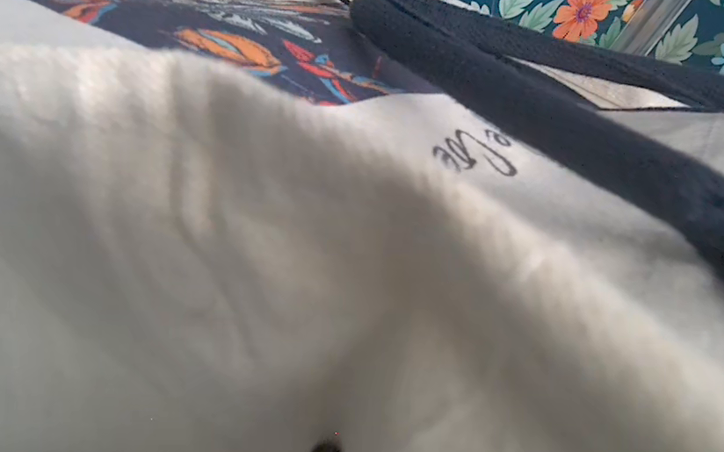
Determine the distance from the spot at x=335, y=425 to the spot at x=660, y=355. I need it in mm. Around 43 mm.
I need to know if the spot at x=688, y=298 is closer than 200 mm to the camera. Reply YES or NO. YES.
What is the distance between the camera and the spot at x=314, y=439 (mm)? Around 88 mm.
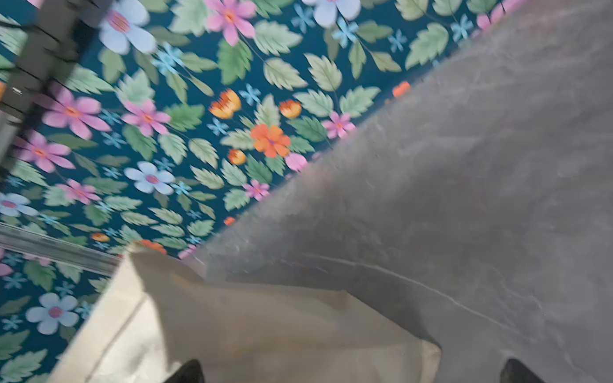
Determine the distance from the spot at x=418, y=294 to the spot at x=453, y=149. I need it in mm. Around 184 mm.
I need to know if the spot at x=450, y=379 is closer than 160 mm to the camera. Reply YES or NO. NO.
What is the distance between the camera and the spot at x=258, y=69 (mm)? Around 490 mm.
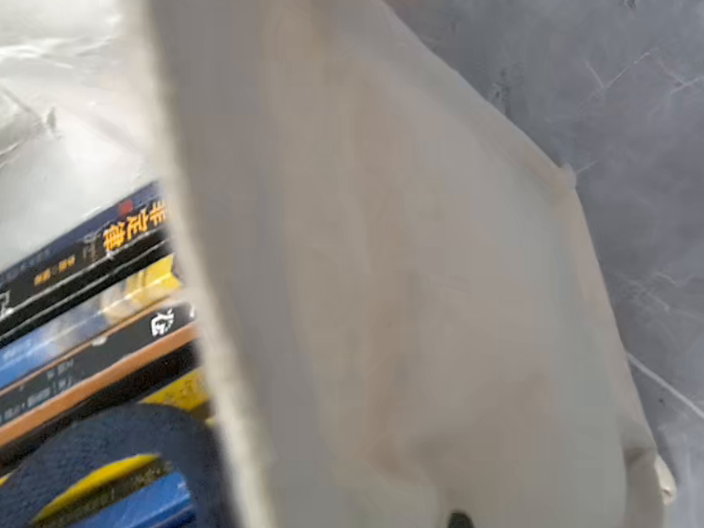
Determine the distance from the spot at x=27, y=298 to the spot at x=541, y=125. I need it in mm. Around 252 mm.
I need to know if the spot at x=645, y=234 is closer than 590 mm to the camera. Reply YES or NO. YES.
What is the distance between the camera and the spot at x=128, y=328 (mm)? Around 172 mm.
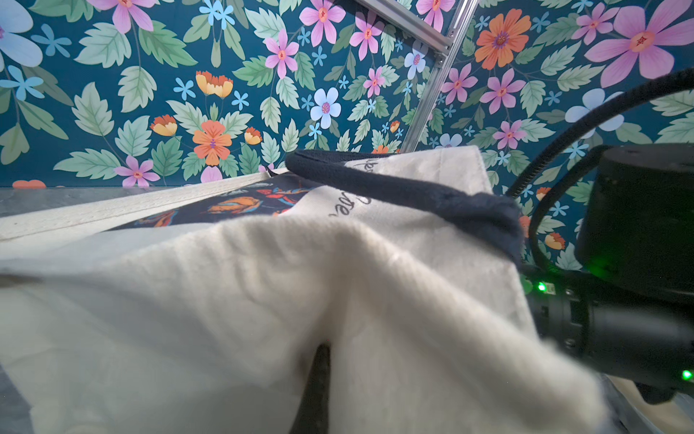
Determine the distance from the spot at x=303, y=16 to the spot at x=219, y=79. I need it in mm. Around 191 mm.
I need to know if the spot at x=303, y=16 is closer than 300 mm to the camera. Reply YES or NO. NO.
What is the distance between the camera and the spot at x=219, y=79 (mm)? Around 431 mm.
